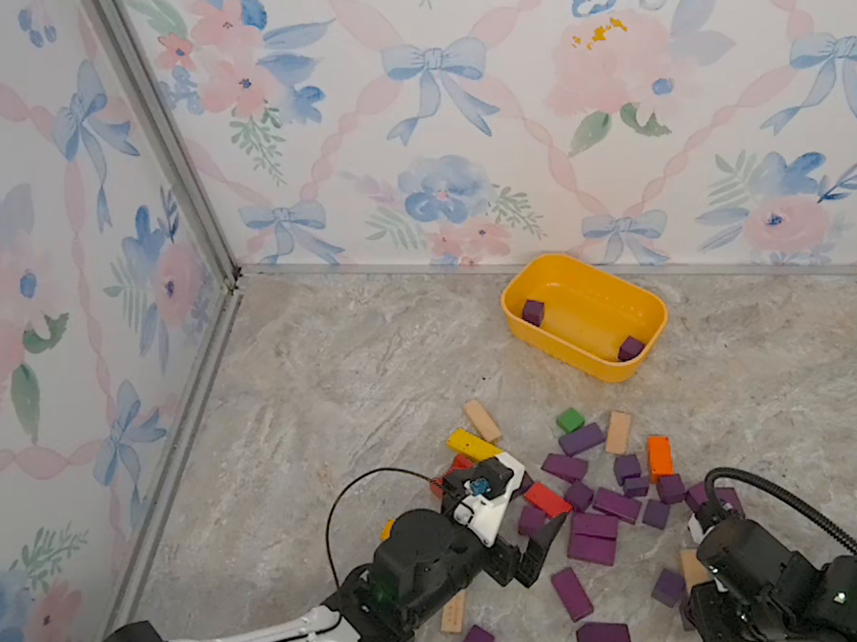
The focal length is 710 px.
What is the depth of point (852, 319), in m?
1.167
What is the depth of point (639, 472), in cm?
96.4
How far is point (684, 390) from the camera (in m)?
1.080
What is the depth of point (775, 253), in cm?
125.8
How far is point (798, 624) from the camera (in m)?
0.614
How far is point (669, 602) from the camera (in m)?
0.874
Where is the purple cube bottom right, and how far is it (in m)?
(670, 587), 0.866 m
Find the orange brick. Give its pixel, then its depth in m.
(661, 451), 0.995 m
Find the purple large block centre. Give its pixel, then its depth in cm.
(590, 538), 92.7 cm
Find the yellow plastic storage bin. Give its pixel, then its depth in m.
(590, 310), 1.166 m
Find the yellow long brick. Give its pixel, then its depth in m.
(474, 446), 1.002 m
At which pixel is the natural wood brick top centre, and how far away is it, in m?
(618, 432), 1.024 m
